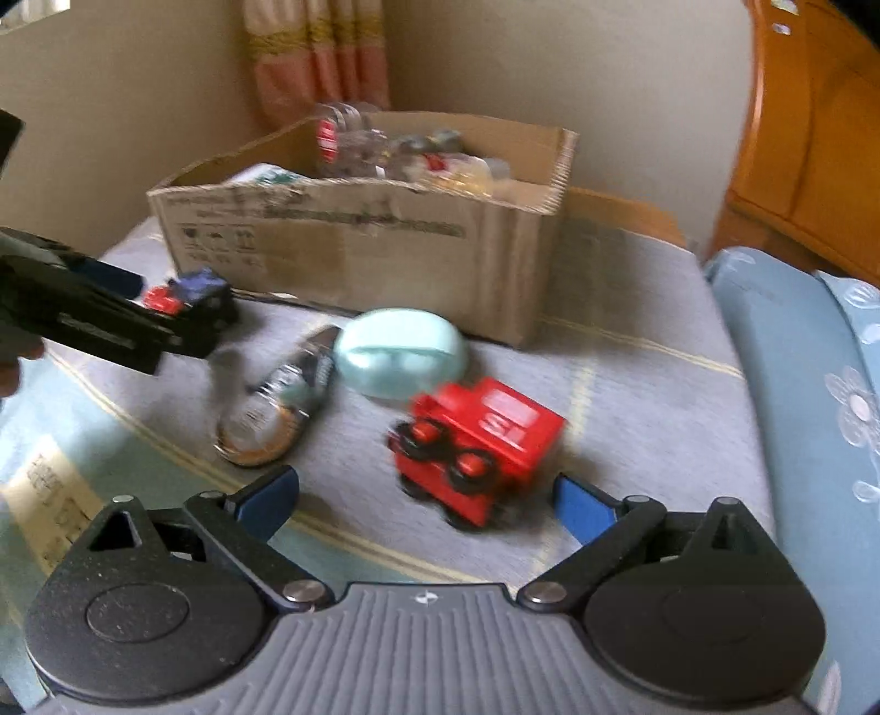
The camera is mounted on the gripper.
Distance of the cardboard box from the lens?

about 19.2 cm

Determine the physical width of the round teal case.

about 6.0 cm

